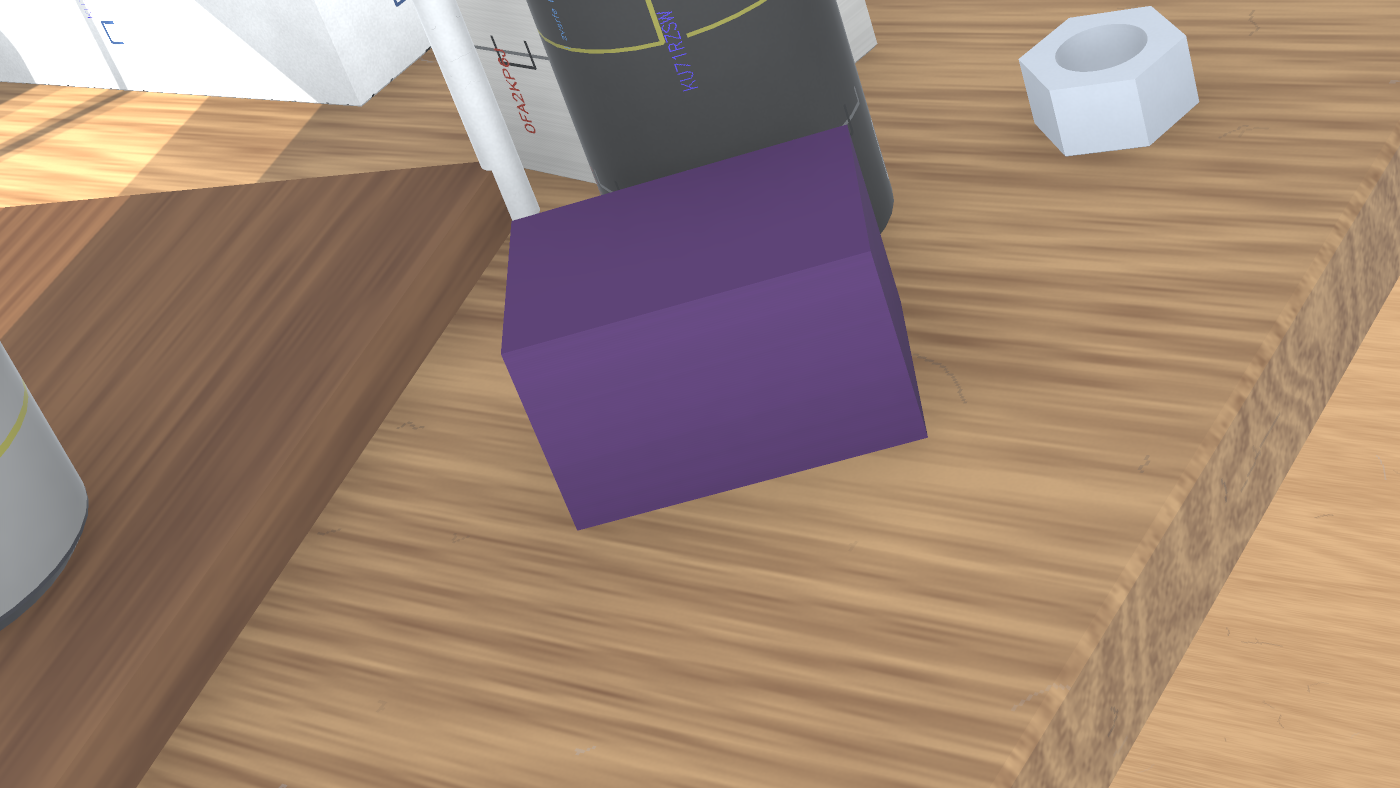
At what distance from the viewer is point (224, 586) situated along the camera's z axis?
430 mm

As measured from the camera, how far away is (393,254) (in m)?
0.507

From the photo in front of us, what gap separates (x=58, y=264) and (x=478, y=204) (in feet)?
0.382

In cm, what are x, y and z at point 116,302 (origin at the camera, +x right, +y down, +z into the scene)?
(-14.0, -2.2, 53.0)

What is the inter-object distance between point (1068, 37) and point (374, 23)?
216 millimetres

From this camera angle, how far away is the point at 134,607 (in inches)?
16.64

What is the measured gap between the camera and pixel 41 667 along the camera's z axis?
416mm

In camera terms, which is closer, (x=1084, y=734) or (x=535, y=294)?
(x=1084, y=734)

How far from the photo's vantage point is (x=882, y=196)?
0.470m

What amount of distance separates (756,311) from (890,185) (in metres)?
0.091

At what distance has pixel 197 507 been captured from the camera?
1.459 feet

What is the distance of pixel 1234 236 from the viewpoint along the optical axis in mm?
440

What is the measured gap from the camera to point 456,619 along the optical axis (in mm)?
416

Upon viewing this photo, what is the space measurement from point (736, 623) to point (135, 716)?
0.113 metres

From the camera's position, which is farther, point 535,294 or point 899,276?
point 899,276

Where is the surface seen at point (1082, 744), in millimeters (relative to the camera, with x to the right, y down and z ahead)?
(63, 57, 361)

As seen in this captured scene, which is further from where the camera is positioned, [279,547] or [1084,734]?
[279,547]

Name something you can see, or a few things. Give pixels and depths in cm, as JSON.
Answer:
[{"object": "nut", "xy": [1109, 81], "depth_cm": 47.0}]
